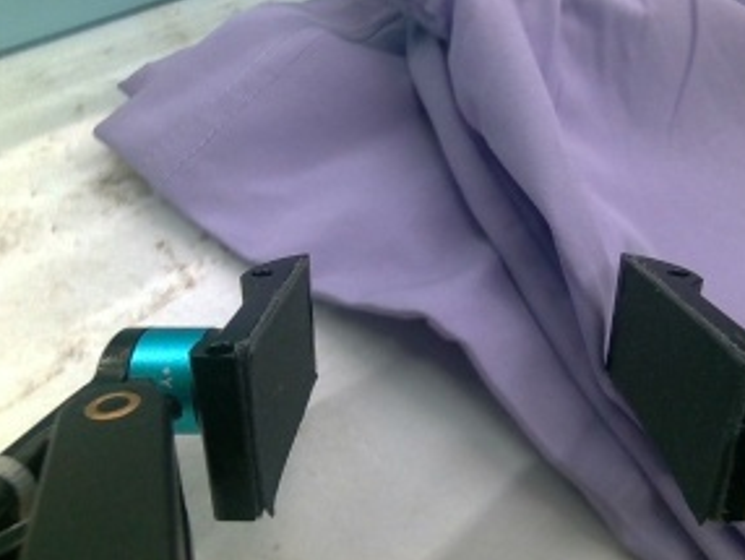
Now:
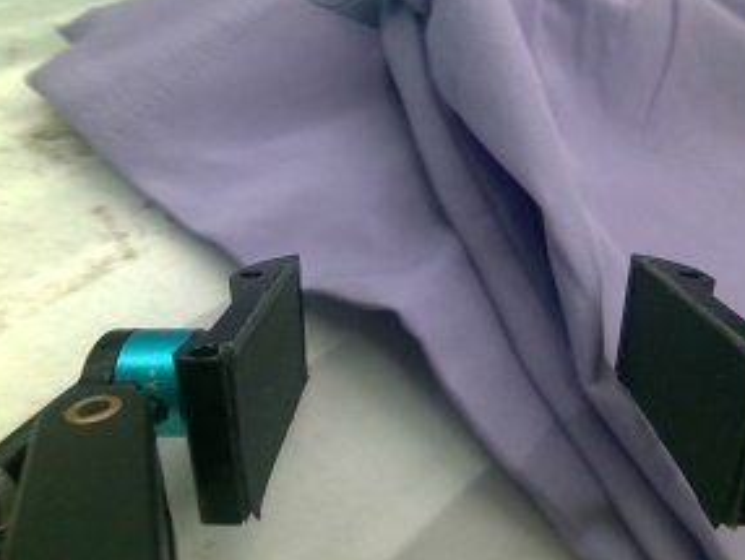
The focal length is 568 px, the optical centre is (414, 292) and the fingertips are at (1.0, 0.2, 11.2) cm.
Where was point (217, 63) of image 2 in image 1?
[259, 103]
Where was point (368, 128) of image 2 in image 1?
[402, 151]
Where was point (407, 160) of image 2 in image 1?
[440, 178]
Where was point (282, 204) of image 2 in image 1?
[326, 228]
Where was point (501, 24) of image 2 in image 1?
[513, 50]
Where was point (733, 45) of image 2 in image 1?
out of view
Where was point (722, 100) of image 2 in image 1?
out of view
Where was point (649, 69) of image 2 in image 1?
[672, 71]
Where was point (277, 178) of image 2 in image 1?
[321, 204]
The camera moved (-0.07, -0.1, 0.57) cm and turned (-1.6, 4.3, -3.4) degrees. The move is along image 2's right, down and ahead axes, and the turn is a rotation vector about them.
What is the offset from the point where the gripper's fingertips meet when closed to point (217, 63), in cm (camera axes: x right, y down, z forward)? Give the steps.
Match in image 1: (259, 103)
Lens distortion: small
Without the rotation = (259, 103) rotated by (1.6, -4.3, 3.4) degrees = (223, 70)
Disparity in y = 70 - 63 = 7 px, too small to triangulate
Depth: about 10.8 cm
Right of the camera = (x - centre x) * depth / focal length = (217 - 414) * 10.8 / 568 = -3.7 cm
Down from the camera = (y - centre y) * depth / focal length = (63 - 292) * 10.8 / 568 = -4.4 cm
Offset = (right, down, depth) - fingertips = (-3.7, -4.4, 10.8) - (1.0, 0.2, 11.2) = (-4.7, -4.6, -0.4) cm
Between the fingers? no
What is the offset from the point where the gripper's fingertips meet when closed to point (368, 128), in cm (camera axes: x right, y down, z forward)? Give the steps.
Match in image 1: (402, 151)
Lens distortion: small
Without the rotation = (402, 151) rotated by (1.6, -4.3, 3.4) degrees = (368, 132)
Disparity in y = 132 - 128 = 4 px, too small to triangulate
Depth: about 11.9 cm
Right of the camera = (x - centre x) * depth / focal length = (368 - 414) * 11.9 / 568 = -1.0 cm
Down from the camera = (y - centre y) * depth / focal length = (128 - 292) * 11.9 / 568 = -3.4 cm
Offset = (right, down, depth) - fingertips = (-1.0, -3.4, 11.9) - (1.0, 0.2, 11.2) = (-2.0, -3.6, 0.7) cm
Between the fingers? no
